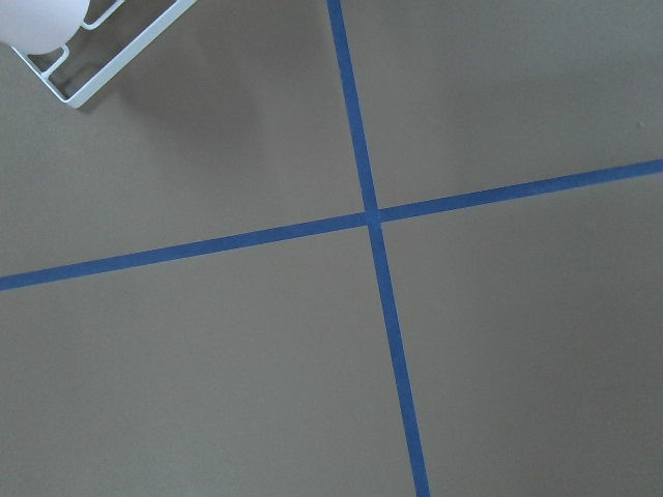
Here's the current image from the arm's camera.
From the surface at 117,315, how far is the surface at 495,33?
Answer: Straight-line distance, the surface at 117,315 to the surface at 495,33: 348 millimetres.
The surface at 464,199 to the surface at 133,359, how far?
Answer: The distance of the surface at 464,199 from the surface at 133,359 is about 271 millimetres.
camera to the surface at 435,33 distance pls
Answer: The surface at 435,33 is at a depth of 355 millimetres.
